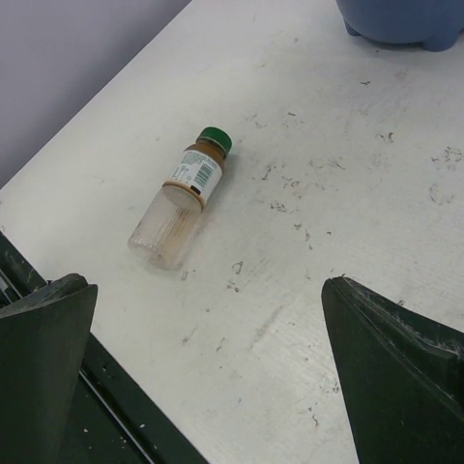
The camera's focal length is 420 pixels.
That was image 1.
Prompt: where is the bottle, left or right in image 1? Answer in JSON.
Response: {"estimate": "left"}

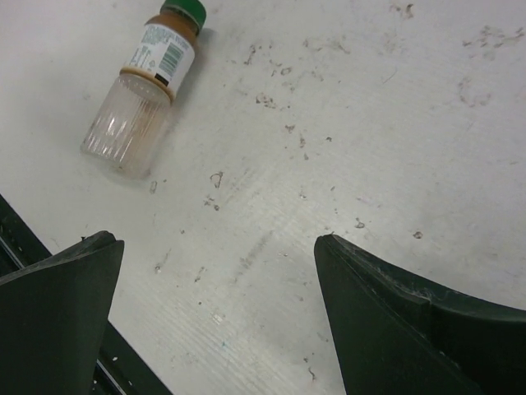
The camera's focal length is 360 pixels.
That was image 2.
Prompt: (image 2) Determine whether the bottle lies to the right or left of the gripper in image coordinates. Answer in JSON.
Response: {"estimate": "left"}

